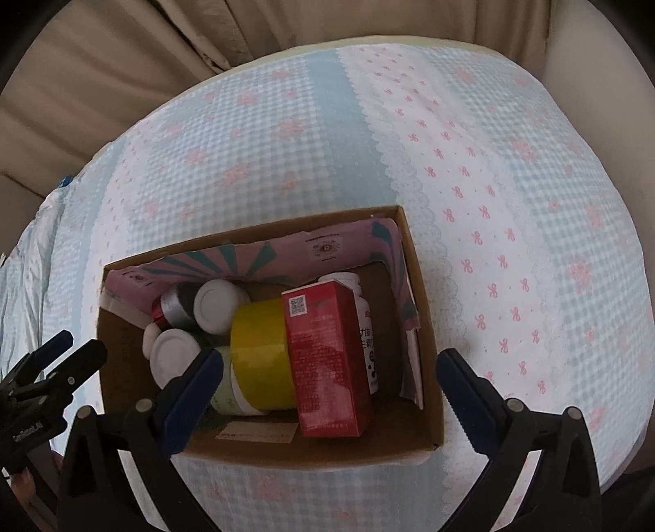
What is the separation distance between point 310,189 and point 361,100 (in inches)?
7.20

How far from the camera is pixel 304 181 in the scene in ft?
0.94

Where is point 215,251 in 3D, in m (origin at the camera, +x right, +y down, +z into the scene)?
(-0.092, -0.021, 0.190)

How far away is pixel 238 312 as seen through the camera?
18.7cm

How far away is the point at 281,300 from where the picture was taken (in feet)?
0.61

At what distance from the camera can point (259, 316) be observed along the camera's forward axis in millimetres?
176

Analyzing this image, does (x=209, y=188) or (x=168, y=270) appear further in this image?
(x=209, y=188)

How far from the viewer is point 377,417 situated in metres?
0.18

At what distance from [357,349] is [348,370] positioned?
29 millimetres

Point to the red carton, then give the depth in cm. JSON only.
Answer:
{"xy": [328, 360], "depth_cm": 14.8}

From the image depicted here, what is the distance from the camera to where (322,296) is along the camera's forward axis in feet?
0.52

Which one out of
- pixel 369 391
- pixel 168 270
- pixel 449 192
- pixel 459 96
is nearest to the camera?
pixel 369 391

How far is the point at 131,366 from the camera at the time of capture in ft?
0.69

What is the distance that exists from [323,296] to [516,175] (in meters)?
0.30

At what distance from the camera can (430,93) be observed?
0.30 metres

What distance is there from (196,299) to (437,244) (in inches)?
9.80

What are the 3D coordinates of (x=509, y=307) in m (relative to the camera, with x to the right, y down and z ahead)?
(0.186, 0.031, 0.210)
